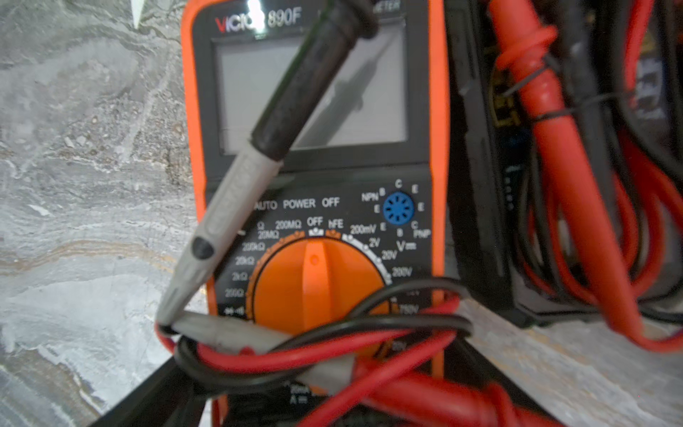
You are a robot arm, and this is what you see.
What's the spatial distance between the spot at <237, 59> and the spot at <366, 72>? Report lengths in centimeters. About 4.1 centimeters.
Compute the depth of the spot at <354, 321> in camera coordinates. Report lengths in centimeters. About 6.4 centimeters.
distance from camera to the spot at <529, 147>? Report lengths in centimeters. About 7.2 centimeters.
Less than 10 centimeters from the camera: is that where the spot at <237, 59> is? Yes.
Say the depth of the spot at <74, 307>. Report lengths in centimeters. About 13.0 centimeters.
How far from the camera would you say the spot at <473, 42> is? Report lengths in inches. About 3.0 inches.
